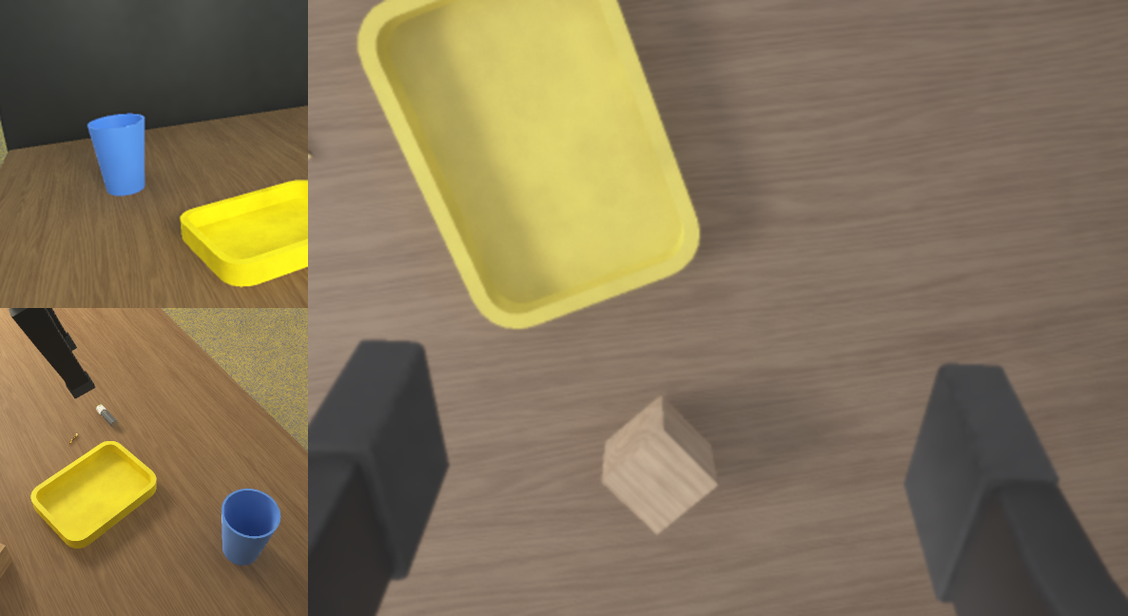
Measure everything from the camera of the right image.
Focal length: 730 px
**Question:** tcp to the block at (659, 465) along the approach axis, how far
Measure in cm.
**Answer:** approximately 19.2 cm

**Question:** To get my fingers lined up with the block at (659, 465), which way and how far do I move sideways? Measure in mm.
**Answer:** 18 mm left

